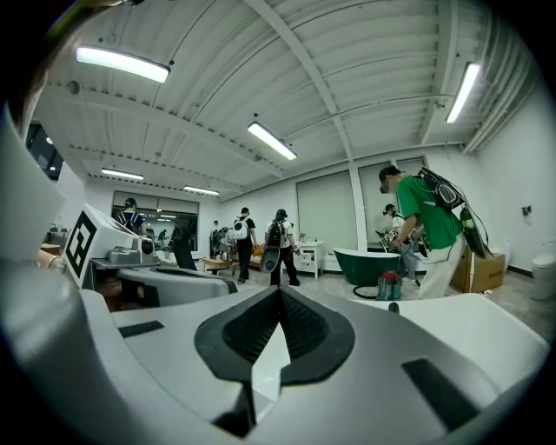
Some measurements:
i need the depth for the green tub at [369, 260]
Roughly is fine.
203 cm
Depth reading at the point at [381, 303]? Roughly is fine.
62 cm
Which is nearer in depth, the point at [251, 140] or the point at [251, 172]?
The point at [251, 140]
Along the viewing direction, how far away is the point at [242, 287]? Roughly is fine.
249 cm
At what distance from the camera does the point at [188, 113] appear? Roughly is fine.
147 cm
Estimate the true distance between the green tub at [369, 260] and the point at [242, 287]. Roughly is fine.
251 cm
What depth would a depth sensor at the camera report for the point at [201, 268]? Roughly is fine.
390 cm
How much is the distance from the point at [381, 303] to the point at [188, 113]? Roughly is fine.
316 cm
